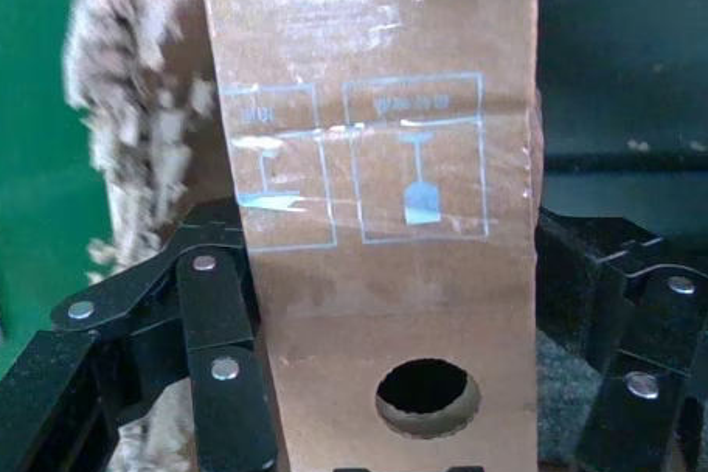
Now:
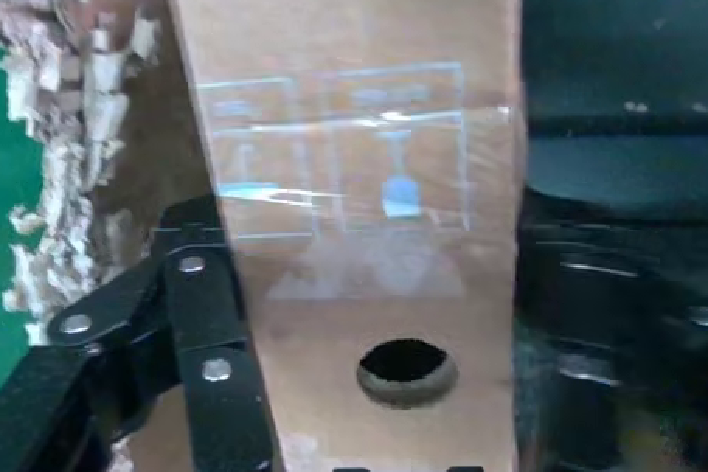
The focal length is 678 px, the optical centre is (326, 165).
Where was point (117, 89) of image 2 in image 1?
[180, 140]
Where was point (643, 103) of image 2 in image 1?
[645, 141]
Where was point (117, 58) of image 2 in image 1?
[179, 114]
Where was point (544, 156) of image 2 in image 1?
[555, 189]
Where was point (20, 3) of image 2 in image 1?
[104, 72]
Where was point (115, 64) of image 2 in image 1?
[178, 119]
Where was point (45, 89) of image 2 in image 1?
[123, 142]
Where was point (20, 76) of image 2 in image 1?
[103, 132]
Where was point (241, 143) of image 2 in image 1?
moved
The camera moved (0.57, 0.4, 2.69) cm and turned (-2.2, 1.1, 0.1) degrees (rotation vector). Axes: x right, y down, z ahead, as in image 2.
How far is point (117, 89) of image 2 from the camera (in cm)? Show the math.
In image 1: (180, 140)
Lens distortion: small
Corrected for the turn = (180, 140) rotated by (2.2, -1.1, -0.1) degrees = (166, 114)
Disparity in x = 166 - 117 = 49 px
Pixels from centre = 166 - 326 = -160 px
Depth = (focal length · move right - pixels from centre · move ahead) / disparity = (678 · 0.57 - (-160) · 2.69) / 49 = (386.46 - (-430.4)) / 49 = 816.86 / 49 = 16.7 cm
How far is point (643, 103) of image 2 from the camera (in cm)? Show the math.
In image 1: (645, 141)
Lens distortion: small
Corrected for the turn = (645, 141) rotated by (2.2, -1.1, -0.1) degrees = (630, 115)
Disparity in x = 630 - 643 = -13 px
Pixels from centre = 630 - 326 = 304 px
Depth = (focal length · move right - pixels from centre · move ahead) / disparity = (678 · 0.57 - 304 · 2.69) / (-13) = (386.46 - 817.76) / (-13) = -431.3 / (-13) = 33.2 cm
